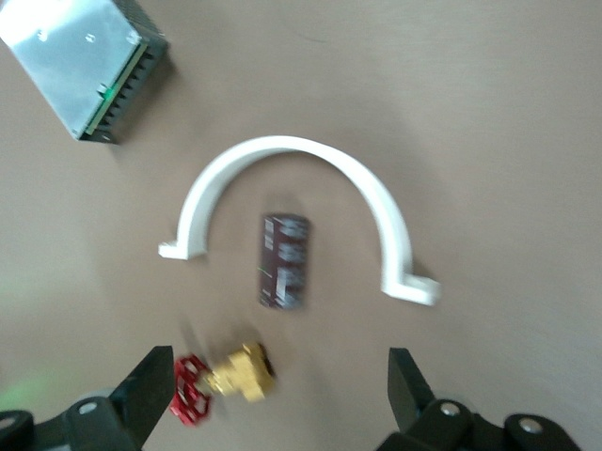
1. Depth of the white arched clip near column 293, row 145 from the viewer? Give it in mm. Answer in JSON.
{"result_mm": 230}
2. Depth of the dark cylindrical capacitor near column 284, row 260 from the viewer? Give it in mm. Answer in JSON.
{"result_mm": 238}
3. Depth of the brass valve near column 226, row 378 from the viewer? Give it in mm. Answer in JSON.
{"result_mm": 267}
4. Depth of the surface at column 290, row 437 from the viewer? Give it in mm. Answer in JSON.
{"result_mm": 285}
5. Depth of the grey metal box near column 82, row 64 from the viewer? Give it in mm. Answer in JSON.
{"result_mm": 267}
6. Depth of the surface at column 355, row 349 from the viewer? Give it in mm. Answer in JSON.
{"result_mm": 255}
